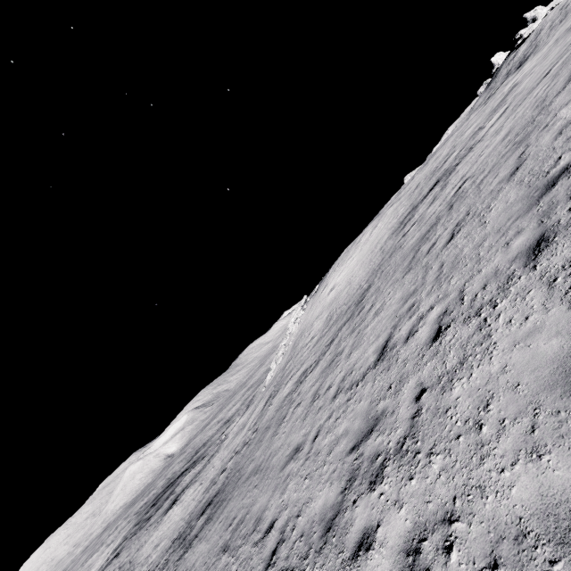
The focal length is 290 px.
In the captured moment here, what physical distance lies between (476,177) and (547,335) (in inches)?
350

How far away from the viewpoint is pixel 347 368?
30.6 ft

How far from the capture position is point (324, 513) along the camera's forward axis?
532 centimetres

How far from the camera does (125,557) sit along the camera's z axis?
102 feet

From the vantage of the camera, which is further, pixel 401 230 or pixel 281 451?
pixel 401 230

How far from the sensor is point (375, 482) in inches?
181

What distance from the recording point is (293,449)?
9023mm

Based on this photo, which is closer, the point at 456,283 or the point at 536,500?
the point at 536,500

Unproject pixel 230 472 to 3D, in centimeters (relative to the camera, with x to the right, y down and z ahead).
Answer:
(-312, 1062, 1622)

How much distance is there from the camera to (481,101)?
1175 inches

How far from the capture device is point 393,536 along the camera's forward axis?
11.9 feet

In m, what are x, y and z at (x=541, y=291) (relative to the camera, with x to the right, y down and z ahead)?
(3.58, 0.08, 4.00)

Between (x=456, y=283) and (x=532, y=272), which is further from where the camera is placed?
(x=456, y=283)

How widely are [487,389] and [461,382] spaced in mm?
515

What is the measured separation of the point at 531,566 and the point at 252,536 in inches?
293

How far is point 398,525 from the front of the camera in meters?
3.67

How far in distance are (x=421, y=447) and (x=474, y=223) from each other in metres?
6.21

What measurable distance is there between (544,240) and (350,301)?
1152 centimetres

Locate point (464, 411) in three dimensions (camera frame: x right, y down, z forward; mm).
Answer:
(2427, 1713, 3873)

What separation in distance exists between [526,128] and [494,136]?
334 cm

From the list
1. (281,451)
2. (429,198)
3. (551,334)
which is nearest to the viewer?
(551,334)

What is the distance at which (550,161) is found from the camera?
6145 mm

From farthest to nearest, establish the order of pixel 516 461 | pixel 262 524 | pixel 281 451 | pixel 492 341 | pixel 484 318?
pixel 281 451 > pixel 262 524 > pixel 484 318 > pixel 492 341 > pixel 516 461
